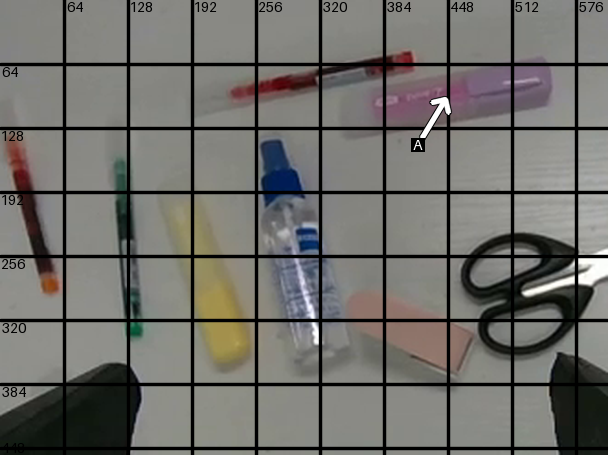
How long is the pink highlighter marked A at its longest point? 12.1 cm
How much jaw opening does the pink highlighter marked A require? 2.7 cm
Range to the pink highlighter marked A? 40.4 cm
